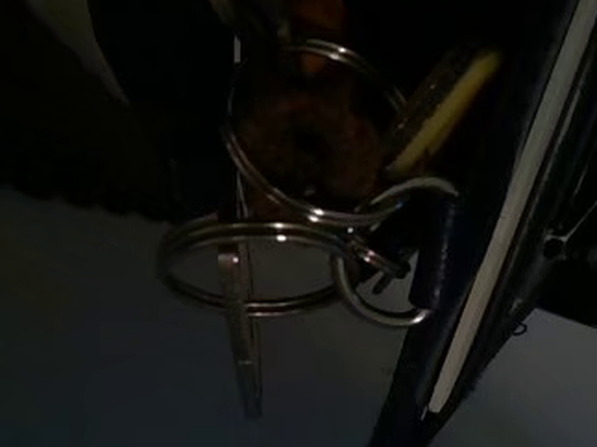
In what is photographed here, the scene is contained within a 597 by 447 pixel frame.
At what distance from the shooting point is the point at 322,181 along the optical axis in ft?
0.259

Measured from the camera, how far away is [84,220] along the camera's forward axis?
1.561 feet

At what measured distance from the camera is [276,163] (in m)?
0.080

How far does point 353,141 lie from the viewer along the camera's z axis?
7.8 cm
